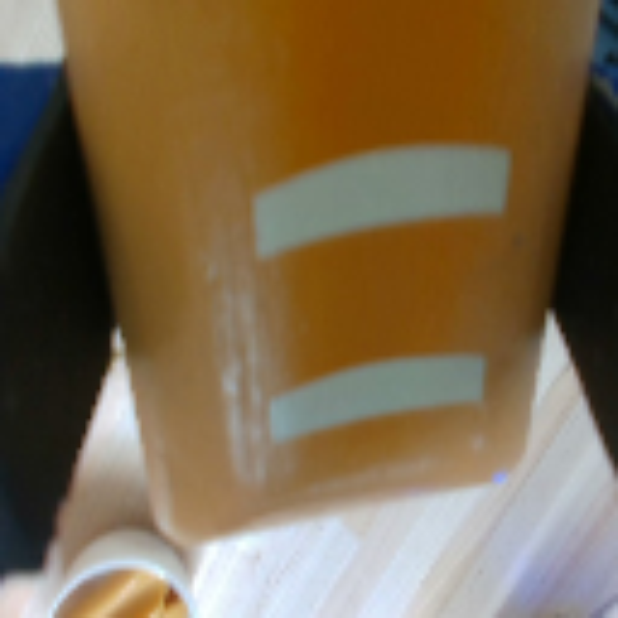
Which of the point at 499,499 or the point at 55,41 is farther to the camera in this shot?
the point at 499,499

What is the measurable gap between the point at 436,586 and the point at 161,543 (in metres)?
0.23

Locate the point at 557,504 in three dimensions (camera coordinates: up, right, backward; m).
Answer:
(-0.126, 0.211, -0.513)

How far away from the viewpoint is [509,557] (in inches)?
20.45

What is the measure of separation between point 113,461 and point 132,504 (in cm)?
2.9

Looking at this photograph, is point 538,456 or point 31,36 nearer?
point 31,36

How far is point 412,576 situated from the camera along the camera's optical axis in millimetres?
504

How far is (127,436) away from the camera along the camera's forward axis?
432 millimetres

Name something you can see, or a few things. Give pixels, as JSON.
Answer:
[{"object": "bread", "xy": [340, 267]}]

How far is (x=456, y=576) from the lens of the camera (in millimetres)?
513

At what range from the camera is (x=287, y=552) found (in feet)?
1.57

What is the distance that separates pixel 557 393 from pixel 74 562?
0.38 meters

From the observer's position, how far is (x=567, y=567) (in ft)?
1.76

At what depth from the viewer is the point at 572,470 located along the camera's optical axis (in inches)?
19.93

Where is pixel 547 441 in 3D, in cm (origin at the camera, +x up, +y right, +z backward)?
(-8.3, 19.5, -49.3)

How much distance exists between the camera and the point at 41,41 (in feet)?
1.17

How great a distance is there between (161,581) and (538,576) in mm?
327
